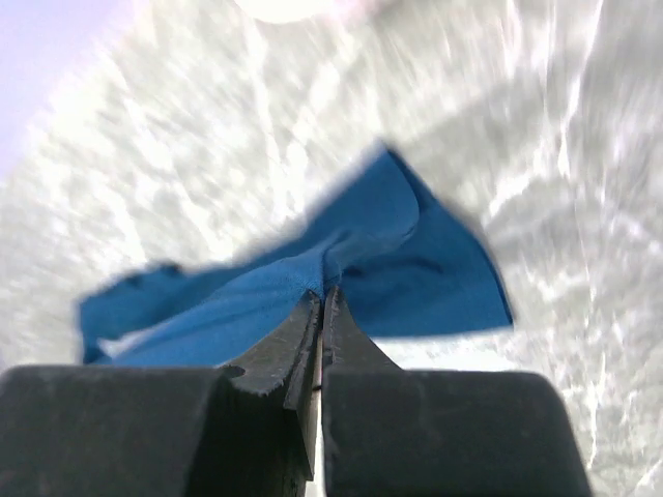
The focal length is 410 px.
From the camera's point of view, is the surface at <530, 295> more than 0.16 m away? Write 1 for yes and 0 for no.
1
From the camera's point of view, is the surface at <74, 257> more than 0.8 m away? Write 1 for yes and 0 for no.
0
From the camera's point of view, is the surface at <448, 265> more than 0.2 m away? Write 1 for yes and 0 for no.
1
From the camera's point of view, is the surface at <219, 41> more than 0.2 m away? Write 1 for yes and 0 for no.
1
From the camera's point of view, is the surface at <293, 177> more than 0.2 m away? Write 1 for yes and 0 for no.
1
